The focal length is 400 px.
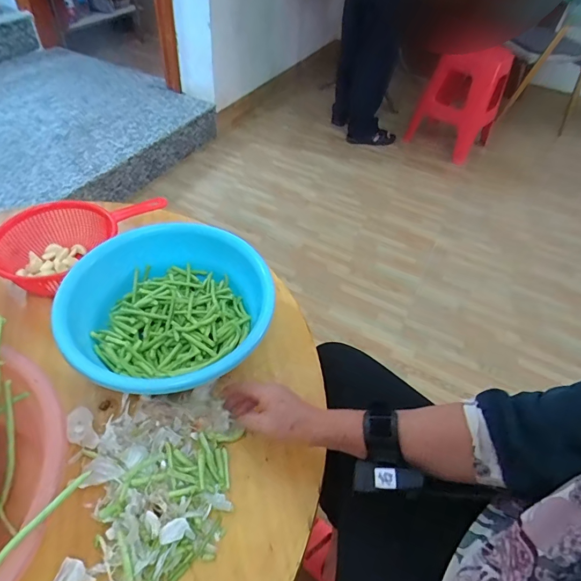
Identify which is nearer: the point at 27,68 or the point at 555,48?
the point at 555,48

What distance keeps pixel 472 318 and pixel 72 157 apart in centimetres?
147.5

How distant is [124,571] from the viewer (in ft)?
1.373

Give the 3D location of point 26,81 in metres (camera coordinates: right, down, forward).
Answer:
(-1.156, -0.914, 1.695)

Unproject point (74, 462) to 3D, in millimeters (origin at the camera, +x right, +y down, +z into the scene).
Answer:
(-266, 211, 488)

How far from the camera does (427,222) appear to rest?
154.1 centimetres

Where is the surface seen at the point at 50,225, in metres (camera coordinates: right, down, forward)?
(-0.435, -0.119, 0.708)

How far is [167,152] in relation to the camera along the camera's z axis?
5.245ft

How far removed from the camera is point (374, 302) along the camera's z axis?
127.9 cm

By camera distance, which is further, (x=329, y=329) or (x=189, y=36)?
(x=189, y=36)

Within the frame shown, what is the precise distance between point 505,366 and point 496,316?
170 mm

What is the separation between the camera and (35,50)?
1.829m

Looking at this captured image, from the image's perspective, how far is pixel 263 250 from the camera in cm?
145.8

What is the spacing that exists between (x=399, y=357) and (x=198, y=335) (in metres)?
0.790

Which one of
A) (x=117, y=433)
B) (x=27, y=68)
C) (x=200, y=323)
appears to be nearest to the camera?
(x=117, y=433)

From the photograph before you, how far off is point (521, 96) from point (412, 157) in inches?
21.21

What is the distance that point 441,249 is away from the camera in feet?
4.832

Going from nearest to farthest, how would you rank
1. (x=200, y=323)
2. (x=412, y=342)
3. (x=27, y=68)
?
(x=200, y=323) < (x=412, y=342) < (x=27, y=68)

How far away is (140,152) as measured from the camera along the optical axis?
57.50 inches

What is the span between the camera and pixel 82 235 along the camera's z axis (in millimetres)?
707

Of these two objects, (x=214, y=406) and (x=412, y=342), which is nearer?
(x=214, y=406)

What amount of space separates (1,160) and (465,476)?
5.364 ft

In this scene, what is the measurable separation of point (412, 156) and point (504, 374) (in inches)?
44.42
